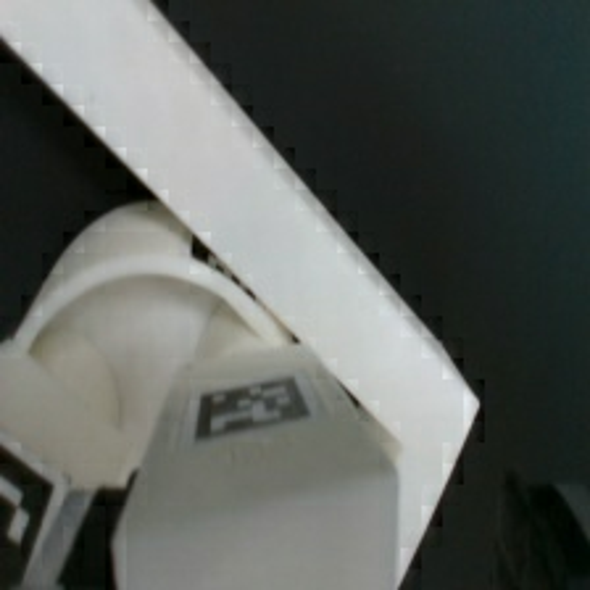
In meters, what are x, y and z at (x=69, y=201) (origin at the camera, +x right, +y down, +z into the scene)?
(-0.072, -0.016, 0.132)

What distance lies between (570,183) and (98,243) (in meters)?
0.170

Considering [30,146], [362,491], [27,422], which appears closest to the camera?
[362,491]

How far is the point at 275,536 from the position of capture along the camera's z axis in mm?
61

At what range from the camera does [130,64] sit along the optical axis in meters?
0.100

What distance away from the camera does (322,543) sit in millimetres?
62

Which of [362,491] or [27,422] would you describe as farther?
[27,422]

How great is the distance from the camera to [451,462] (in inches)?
5.58

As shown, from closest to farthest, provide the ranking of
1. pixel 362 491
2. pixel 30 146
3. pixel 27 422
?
pixel 362 491 < pixel 27 422 < pixel 30 146

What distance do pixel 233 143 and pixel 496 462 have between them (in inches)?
5.67

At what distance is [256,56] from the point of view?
0.133 meters

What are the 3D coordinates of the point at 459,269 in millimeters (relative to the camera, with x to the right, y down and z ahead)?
(62, -4, 162)

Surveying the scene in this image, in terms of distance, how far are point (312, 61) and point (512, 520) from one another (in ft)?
0.312

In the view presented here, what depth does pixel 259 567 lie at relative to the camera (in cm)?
6.1

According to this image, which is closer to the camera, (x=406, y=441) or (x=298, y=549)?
(x=298, y=549)

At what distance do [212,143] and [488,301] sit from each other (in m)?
0.117

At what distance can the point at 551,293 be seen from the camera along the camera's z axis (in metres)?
0.171

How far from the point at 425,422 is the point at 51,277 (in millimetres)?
118

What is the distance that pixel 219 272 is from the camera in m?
0.119

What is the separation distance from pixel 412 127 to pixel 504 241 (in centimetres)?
4.8

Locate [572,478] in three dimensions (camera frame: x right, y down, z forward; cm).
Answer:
(12.8, 4.9, 19.4)

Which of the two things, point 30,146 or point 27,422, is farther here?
point 30,146

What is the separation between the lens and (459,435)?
140 millimetres
